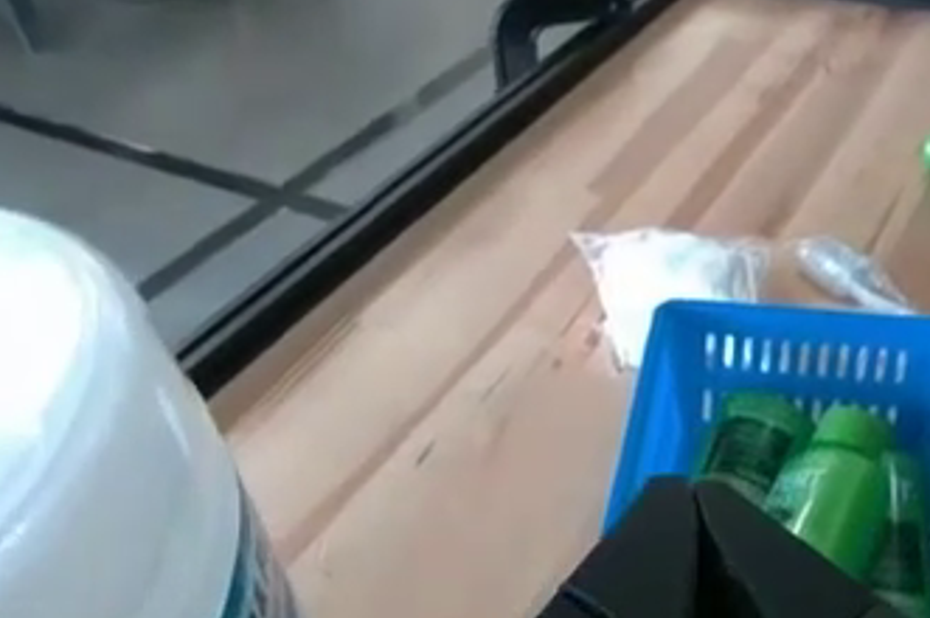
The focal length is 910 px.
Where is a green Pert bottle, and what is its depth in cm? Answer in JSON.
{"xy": [827, 498], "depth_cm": 27.6}
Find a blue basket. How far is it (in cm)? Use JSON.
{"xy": [813, 355], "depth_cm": 33.9}
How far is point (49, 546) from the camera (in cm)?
8.1
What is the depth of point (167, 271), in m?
2.062
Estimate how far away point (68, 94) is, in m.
2.835
